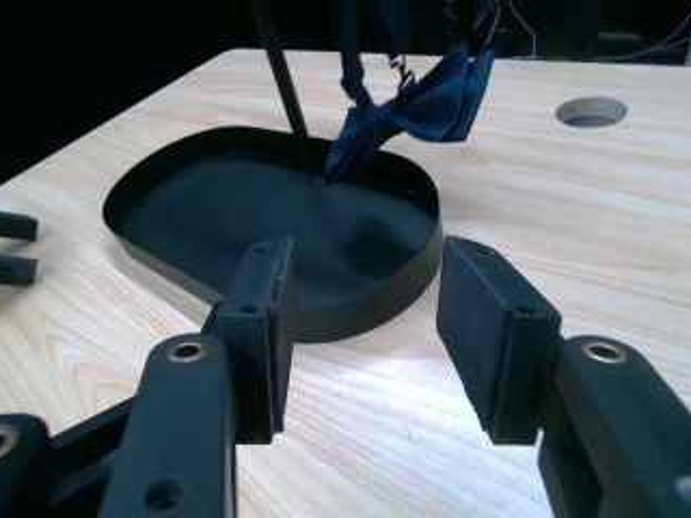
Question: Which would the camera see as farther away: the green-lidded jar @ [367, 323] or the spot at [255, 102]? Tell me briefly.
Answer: I can't spot any green-lidded jar.

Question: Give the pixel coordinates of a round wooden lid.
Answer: I can't find the round wooden lid in this picture.

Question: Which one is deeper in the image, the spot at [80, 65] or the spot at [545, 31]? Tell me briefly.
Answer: The spot at [545, 31] is deeper.

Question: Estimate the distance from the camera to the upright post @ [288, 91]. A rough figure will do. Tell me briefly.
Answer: That's 33 cm.

